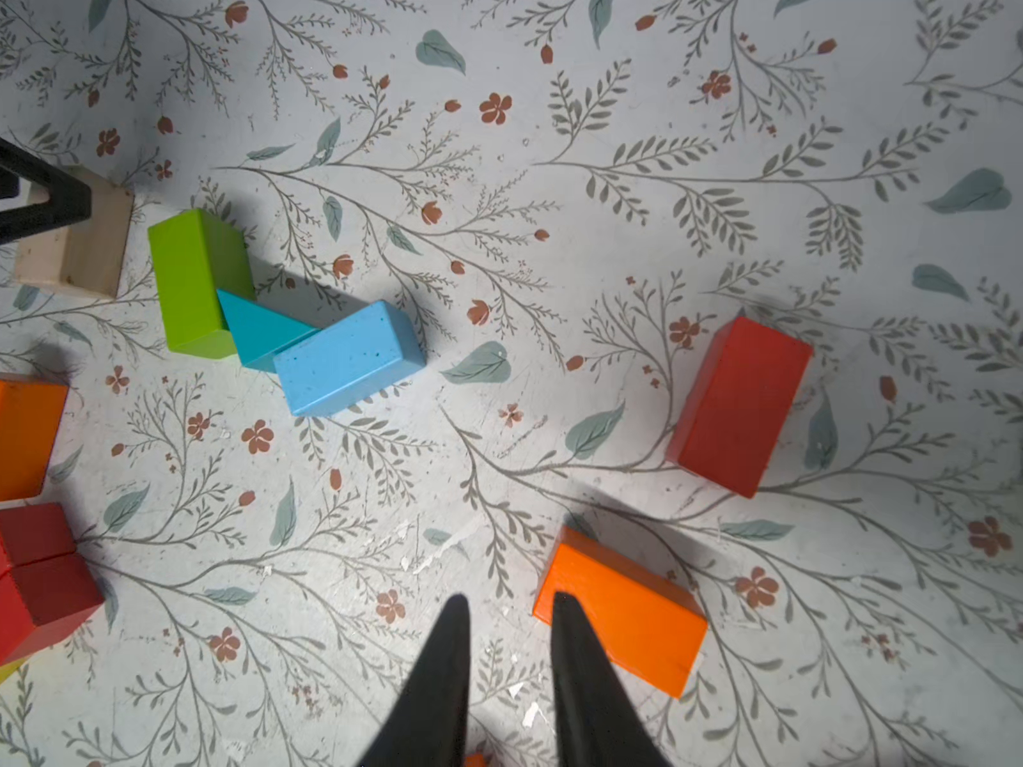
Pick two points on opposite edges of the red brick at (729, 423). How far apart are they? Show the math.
Actual size ≈ 6.0 cm
Edge pixels: (707, 479), (769, 328)
Size in pixels = √((769 − 707)² + (479 − 328)²) = 163 px
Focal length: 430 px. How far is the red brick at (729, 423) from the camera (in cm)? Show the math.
Distance = focal length × actual size ÷ size in pixels = 430 × 6.0 ÷ 163 = 15.8 cm
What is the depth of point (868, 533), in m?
0.178
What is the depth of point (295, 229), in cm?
23.4
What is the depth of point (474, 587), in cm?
19.9
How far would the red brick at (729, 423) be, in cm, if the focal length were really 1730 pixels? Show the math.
Distance = focal length × actual size ÷ size in pixels = 1730 × 6.0 ÷ 163 = 63.7 cm
